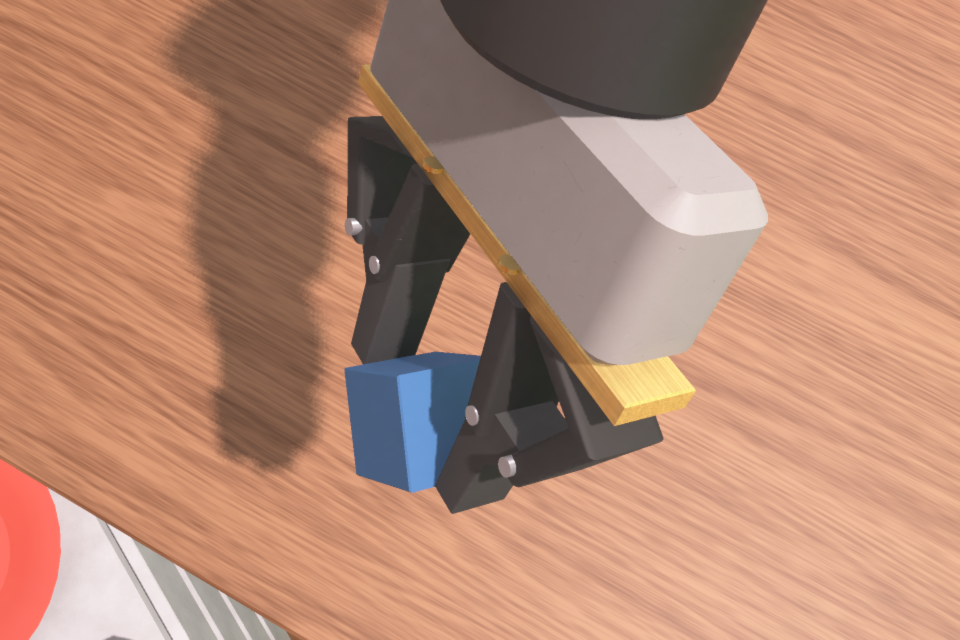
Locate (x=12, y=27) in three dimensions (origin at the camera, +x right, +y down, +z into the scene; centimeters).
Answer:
(-25.8, -16.2, 56.1)

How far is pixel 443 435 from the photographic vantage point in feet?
0.828

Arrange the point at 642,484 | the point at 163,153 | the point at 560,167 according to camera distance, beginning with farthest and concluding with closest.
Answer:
1. the point at 163,153
2. the point at 642,484
3. the point at 560,167

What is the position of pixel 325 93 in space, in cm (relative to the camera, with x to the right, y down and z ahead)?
(-8.4, -12.3, 55.1)

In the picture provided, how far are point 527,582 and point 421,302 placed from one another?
25.9 centimetres

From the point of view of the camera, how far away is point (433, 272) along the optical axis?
0.259 meters

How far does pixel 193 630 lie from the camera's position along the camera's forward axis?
885mm

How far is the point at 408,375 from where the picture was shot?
0.246 m

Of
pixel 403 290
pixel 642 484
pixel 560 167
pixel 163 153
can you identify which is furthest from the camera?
pixel 163 153

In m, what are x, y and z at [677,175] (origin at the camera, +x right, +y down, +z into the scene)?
(0.033, -0.024, 0.170)

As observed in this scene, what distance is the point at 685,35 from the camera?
0.167 meters

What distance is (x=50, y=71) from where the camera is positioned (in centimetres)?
55.4

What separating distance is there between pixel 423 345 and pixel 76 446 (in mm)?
178

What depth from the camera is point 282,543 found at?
0.490m

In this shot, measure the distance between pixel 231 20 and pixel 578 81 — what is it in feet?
1.440

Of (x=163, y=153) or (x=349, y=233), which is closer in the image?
(x=349, y=233)

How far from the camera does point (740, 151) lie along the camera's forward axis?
0.543 metres

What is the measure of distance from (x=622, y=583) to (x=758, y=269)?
17.5 centimetres

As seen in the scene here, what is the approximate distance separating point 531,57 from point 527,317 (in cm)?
5.9

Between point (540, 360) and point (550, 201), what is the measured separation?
45 mm

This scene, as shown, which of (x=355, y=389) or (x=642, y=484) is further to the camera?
(x=642, y=484)

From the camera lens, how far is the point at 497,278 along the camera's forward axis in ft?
1.721

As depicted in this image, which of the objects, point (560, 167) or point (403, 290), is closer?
point (560, 167)
